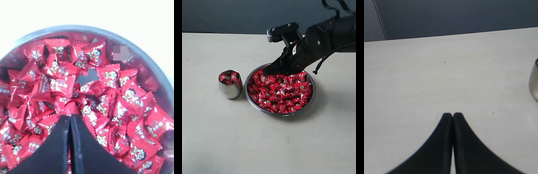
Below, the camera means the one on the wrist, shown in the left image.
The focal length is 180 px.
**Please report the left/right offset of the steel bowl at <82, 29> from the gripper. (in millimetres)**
15 to the right

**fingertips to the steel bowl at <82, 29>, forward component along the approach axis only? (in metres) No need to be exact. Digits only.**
0.11

